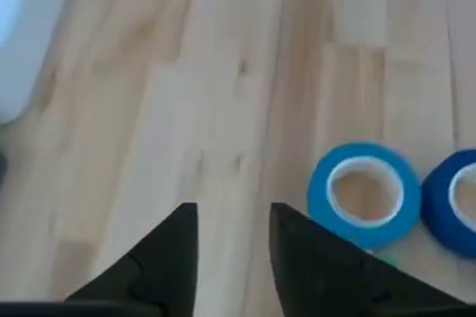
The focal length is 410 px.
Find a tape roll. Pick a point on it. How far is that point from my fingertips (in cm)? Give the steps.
Where the fingertips would meet: at (236, 220), depth ~ 11.0 cm
Tape roll: at (367, 157), depth ~ 24.5 cm
Ahead = object depth - fingertip depth = 24.5 - 11.0 = 13.5 cm
Right of the fingertips ~ 9.2 cm
Down from the fingertips ~ -1.4 cm
Straight-line distance = sqrt(ahead**2 + right**2 + down**2) = sqrt(13.5**2 + 9.2**2 + (-1.4)**2) = 16.4 cm
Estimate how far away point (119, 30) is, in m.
0.344
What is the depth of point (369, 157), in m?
0.245
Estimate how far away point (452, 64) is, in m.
0.287
